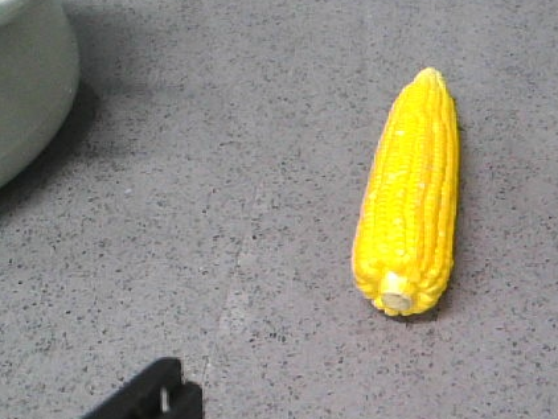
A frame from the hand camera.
**Question:** In the real world, how wide is the corn? Use centimetres. Use a full sentence.
**Answer:** The estimated width of the corn is 4.8cm.

